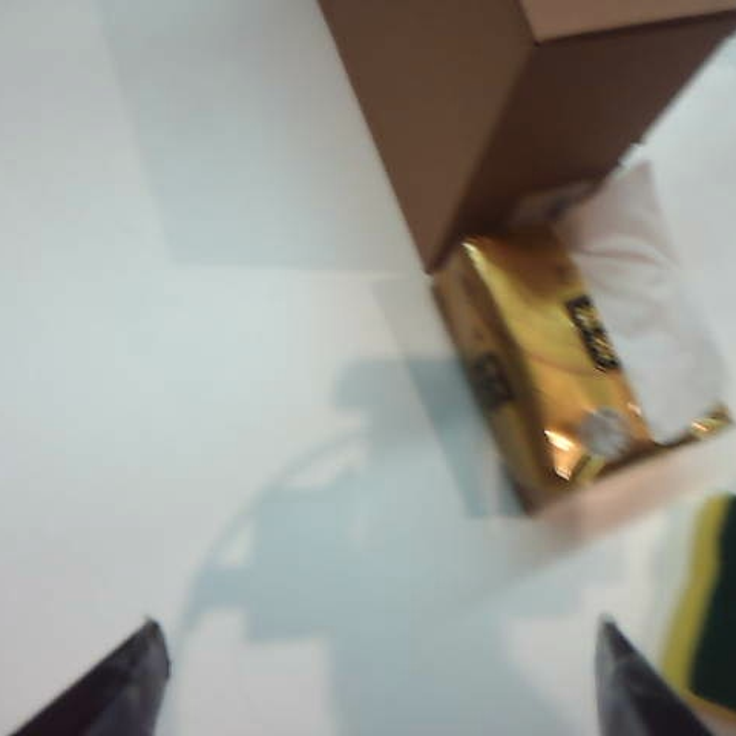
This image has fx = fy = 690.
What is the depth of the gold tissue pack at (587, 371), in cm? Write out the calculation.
True size ≈ 12.2 cm
Edges: (526, 228), (627, 463)
Size in the image = √((627 - 526)² + (463 - 228)²) = 256 px
Distance = focal length · true size / size in the image = 690 · 12.2 / 256 = 32.9 cm
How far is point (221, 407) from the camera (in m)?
0.334
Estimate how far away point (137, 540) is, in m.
0.307
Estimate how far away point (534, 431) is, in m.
0.324
